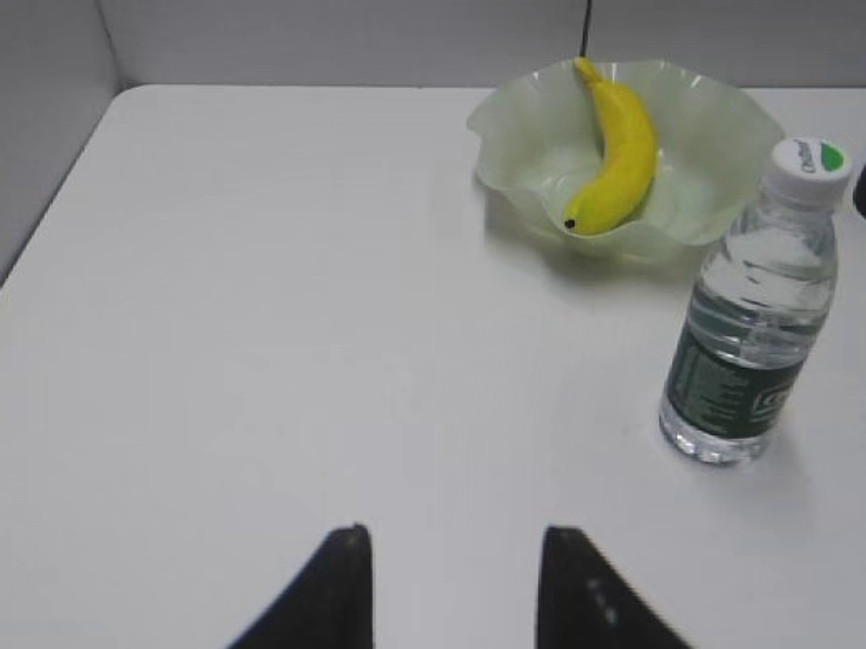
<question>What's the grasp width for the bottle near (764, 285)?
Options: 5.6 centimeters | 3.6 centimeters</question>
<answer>5.6 centimeters</answer>
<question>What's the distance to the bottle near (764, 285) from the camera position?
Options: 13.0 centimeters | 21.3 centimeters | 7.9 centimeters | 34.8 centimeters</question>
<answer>34.8 centimeters</answer>
